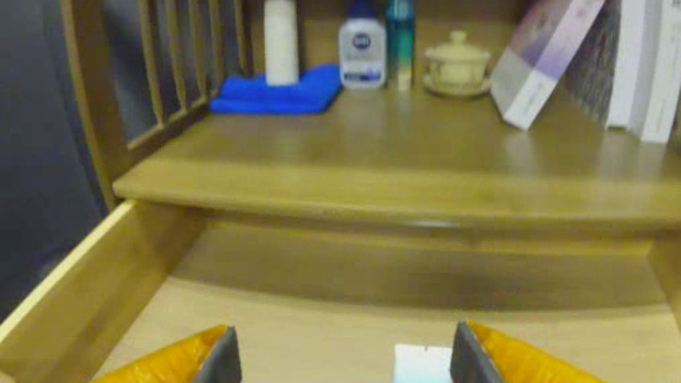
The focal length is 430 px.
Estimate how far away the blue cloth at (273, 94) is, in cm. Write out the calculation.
Actual size ≈ 16.1 cm
Edge pixels: (211, 103), (340, 85)
Size in pixels = √((340 − 211)² + (103 − 85)²) = 130 px
Depth = focal length × actual size / size in pixels = 430 × 16.1 / 130 = 53.3 cm
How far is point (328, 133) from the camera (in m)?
0.424
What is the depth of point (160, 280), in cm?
35.9
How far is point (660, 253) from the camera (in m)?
0.333
